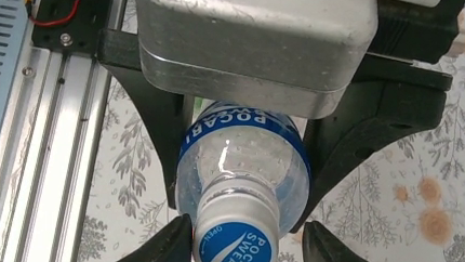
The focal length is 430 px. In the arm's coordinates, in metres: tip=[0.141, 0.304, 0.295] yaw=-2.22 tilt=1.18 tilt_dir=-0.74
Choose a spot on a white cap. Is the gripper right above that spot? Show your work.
White cap: at (237, 239)
Where the gripper would land: (246, 229)
Gap right in the picture ≈ -0.004 m
Gap up in the picture ≈ -0.004 m
Picture right, in the arm's axes = (cos(yaw), sin(yaw)) = (cos(-2.22), sin(-2.22)) = (-0.605, -0.797)
Picture up, in the arm's axes = (-sin(yaw), cos(yaw)) = (0.797, -0.605)
Move = gap right * picture right + gap up * picture up = -0.004 * (-0.605, -0.797) + (-0.004) * (0.797, -0.605) = (-0.001, 0.006) m
Goal = tip + move = (0.141, 0.304) + (-0.001, 0.006) = (0.140, 0.310) m
Distance to move = sqrt((-0.001)^2 + 0.006^2) = 0.006 m
Lined up (within 0.02 m)? 0.006 < 0.02, so yes
